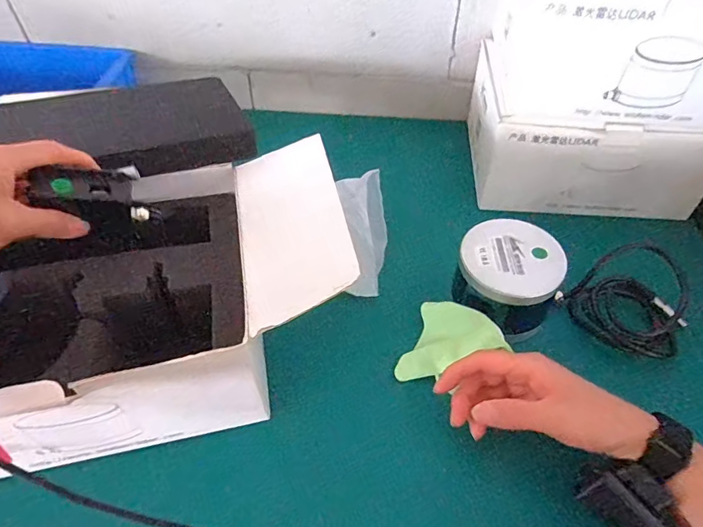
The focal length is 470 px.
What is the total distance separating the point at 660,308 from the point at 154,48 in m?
0.725

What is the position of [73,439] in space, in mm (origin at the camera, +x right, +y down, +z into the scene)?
(-210, 135, 372)

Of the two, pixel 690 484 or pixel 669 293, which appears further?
pixel 669 293

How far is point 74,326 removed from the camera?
0.370 m

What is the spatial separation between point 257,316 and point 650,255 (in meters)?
0.394

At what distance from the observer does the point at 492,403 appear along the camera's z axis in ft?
1.098

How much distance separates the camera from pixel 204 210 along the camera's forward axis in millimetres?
445

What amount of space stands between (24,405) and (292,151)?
0.282 m

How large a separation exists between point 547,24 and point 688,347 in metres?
0.352

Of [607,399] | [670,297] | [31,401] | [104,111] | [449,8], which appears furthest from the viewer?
[449,8]

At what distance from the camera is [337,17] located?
0.644 metres

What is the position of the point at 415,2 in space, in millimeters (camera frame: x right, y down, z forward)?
(85, -339, 623)

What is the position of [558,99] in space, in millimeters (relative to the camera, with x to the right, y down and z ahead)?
(218, -171, 489)

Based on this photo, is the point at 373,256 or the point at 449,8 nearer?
the point at 373,256

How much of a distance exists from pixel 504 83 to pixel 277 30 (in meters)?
0.323

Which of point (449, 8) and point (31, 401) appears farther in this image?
point (449, 8)

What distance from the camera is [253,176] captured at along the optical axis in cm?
44.1

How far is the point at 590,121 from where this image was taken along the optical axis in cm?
49.4

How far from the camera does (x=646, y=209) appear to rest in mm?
580

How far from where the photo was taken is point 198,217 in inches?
17.41

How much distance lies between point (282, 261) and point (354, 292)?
0.148m

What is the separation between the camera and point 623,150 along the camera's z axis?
0.519 m

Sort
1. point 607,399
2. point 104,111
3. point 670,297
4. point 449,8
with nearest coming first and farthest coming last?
point 607,399 < point 670,297 < point 104,111 < point 449,8
